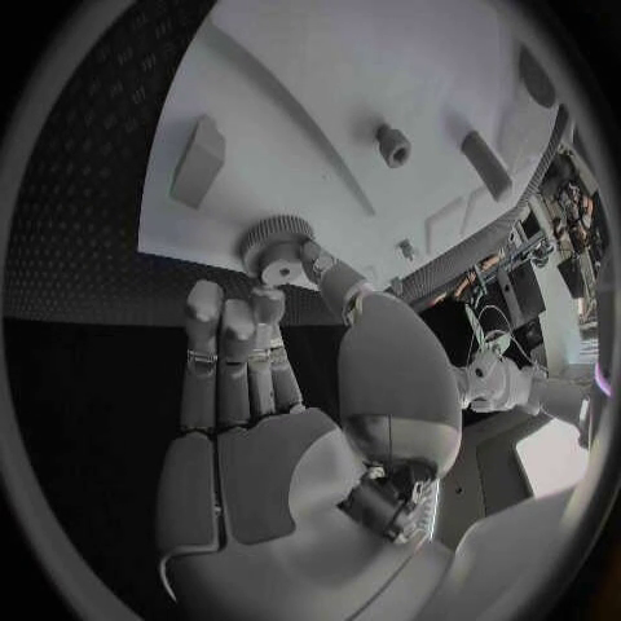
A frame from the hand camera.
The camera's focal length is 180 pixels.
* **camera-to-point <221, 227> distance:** 4.0 inches.
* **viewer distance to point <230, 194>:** 3.3 inches.
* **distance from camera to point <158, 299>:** 5.6 inches.
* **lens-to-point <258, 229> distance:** 4.3 inches.
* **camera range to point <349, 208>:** 4.9 inches.
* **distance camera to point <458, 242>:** 9.7 inches.
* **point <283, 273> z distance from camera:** 5.3 inches.
